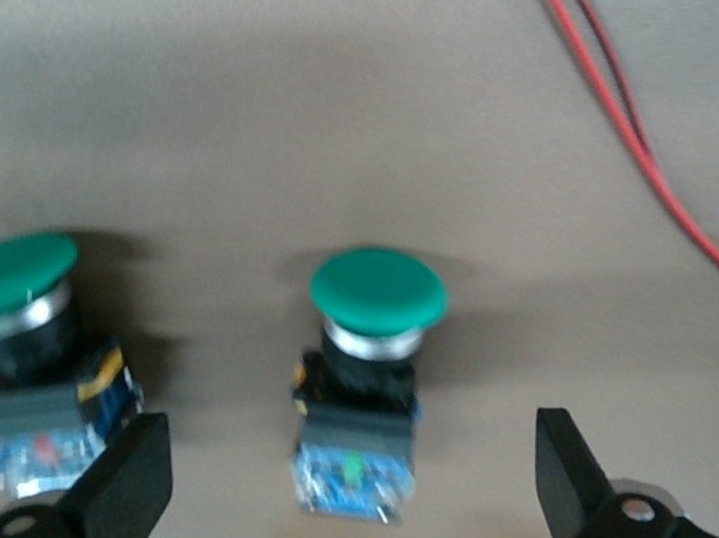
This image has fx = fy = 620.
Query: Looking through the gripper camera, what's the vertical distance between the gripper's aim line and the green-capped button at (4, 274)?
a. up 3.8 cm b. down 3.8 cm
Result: a
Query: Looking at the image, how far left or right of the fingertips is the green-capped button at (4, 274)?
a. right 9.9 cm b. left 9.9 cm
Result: b
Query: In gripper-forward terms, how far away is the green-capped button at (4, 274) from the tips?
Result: 1.0 cm
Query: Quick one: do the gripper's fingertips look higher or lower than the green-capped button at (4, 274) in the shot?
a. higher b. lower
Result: b
